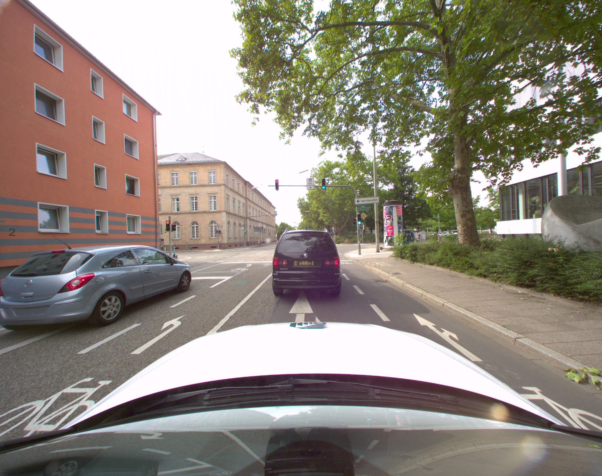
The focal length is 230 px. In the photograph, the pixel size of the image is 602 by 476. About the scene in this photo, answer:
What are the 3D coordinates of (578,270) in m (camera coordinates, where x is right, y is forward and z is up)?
(4.91, 4.05, -0.61)

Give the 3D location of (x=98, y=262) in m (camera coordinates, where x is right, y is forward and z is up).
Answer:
(-3.78, 4.12, -0.46)

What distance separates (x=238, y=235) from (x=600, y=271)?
139ft

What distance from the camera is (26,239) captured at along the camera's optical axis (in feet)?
32.6

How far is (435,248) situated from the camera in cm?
965

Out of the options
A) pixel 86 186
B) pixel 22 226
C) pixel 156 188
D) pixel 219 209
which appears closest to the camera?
pixel 22 226

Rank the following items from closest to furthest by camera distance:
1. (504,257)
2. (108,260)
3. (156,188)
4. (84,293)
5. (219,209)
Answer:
(84,293), (108,260), (504,257), (156,188), (219,209)

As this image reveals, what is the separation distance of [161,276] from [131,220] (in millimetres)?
14742

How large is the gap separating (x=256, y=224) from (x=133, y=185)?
128 feet

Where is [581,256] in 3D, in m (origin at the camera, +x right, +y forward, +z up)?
(4.93, 4.02, -0.36)

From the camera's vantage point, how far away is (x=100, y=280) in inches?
155

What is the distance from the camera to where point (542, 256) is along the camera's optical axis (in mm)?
4664

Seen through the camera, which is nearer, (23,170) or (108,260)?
(108,260)

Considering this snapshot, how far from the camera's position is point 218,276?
9134 millimetres

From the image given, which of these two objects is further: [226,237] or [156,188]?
[226,237]

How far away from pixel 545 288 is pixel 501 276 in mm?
1212

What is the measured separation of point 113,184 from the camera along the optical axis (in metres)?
14.6

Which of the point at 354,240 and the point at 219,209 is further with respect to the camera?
the point at 354,240

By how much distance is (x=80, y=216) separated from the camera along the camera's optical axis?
12.4 m

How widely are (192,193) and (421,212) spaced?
37.6 m

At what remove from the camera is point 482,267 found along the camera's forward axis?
634 cm

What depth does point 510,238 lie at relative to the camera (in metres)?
6.58

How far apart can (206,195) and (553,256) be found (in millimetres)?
37837
